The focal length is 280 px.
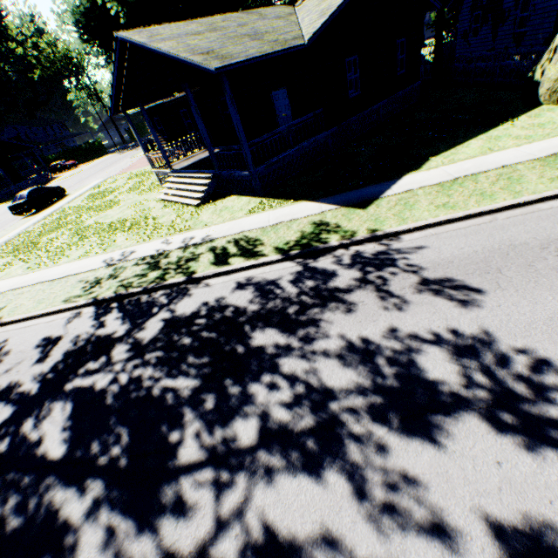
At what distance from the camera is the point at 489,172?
26.2 ft

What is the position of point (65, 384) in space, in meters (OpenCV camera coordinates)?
(-4.40, 2.19, 5.76)

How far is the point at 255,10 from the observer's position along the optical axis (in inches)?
563

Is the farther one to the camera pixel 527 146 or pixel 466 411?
pixel 527 146

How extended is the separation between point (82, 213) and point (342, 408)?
20.8 metres

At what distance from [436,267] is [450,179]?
4261 mm

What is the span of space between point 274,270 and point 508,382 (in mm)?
4924

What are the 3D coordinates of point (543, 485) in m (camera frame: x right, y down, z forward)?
(2.64, 2.06, 2.79)

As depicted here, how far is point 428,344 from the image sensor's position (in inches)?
170

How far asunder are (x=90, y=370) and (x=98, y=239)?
29.3 feet

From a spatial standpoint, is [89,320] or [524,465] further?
[89,320]

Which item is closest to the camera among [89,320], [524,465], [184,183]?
[524,465]

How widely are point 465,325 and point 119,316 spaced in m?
7.70

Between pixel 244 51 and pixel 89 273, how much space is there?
9.38m

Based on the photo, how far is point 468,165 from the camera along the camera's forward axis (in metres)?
8.72

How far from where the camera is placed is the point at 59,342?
7.08 meters

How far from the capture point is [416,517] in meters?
2.84

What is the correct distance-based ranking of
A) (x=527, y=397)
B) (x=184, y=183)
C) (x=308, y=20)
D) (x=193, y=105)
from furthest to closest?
(x=184, y=183), (x=308, y=20), (x=193, y=105), (x=527, y=397)

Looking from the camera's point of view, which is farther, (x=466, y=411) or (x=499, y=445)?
(x=466, y=411)

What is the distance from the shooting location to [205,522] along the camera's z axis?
3.28 metres

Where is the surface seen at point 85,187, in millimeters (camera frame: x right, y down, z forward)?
(-18419, -8773, 26609)

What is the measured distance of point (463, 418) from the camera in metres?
3.43

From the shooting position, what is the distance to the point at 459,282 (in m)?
5.16
